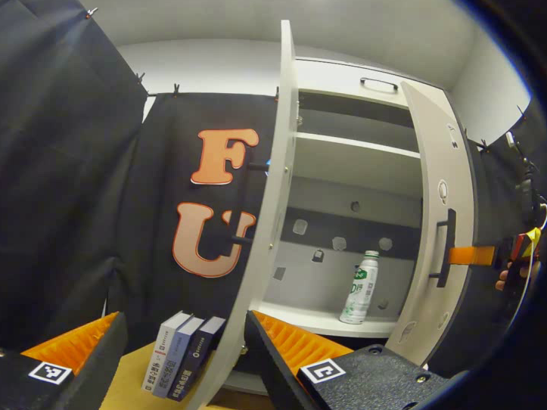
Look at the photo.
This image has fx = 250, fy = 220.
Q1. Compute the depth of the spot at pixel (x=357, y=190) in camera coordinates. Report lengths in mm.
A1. 805

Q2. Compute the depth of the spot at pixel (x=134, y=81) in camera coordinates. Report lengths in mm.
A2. 830

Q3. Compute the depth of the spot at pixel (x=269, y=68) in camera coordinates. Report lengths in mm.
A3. 1365

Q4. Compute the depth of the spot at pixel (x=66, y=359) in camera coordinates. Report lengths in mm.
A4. 55

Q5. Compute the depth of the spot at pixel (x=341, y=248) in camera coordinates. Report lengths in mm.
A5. 752

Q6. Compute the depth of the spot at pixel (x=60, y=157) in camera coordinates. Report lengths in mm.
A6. 478

